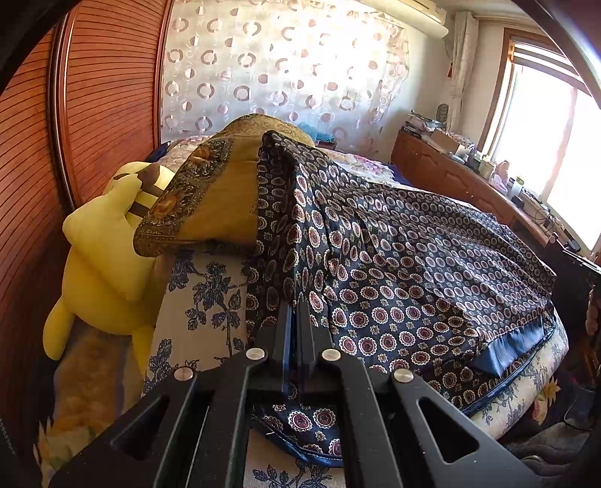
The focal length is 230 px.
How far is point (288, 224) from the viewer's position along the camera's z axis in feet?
0.586

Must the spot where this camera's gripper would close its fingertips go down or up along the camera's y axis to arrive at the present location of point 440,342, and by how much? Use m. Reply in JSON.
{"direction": "down", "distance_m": 0.039}

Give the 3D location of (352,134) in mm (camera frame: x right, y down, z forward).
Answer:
(555, -1118, 1955)

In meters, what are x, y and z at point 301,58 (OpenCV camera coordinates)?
(0.059, -1.624, 1.439)

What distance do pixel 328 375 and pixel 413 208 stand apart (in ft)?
1.119

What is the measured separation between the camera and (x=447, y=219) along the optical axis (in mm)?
340

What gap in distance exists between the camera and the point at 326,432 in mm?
106

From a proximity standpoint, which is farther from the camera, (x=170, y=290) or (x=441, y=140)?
(x=441, y=140)

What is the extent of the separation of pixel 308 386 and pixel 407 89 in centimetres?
253.1

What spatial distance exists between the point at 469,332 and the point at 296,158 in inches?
9.38

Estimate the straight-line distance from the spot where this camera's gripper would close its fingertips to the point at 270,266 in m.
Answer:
0.057

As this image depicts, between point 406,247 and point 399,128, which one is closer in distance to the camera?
point 406,247

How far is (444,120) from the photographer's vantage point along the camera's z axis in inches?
65.17

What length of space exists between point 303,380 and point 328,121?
2.207 m

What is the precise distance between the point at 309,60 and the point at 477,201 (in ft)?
5.658

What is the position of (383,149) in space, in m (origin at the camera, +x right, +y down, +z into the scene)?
(0.913, -1.048, 2.090)

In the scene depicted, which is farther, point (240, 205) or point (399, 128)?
point (399, 128)

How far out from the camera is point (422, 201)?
353 millimetres

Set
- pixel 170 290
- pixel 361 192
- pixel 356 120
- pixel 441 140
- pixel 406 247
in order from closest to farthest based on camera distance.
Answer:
pixel 170 290
pixel 406 247
pixel 361 192
pixel 441 140
pixel 356 120

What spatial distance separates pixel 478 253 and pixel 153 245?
1.439 feet

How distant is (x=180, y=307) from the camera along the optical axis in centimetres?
16.3

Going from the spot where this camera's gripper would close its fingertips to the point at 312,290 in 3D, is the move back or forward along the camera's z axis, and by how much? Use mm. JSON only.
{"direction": "forward", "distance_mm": 38}

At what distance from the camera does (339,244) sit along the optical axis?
0.211 meters

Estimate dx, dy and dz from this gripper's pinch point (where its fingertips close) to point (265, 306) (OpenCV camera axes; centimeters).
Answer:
(-2.0, 0.4, 3.3)

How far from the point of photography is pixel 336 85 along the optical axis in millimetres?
1637

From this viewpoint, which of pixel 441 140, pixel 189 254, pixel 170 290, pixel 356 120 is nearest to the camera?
pixel 170 290

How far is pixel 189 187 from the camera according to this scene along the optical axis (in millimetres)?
232
